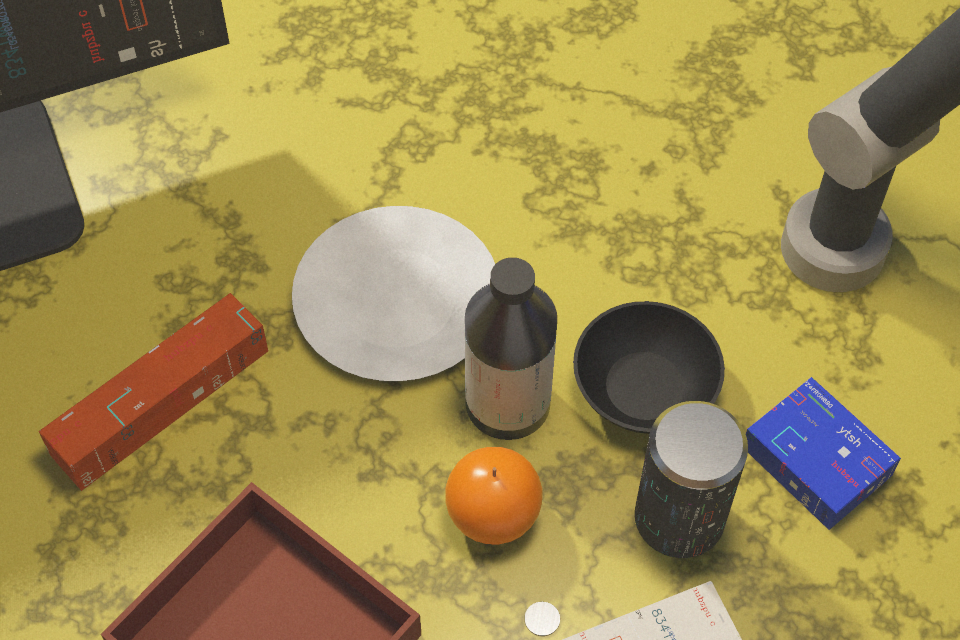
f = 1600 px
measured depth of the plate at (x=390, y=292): 1.27 m.
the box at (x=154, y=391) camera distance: 1.18 m.
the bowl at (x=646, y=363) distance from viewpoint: 1.23 m.
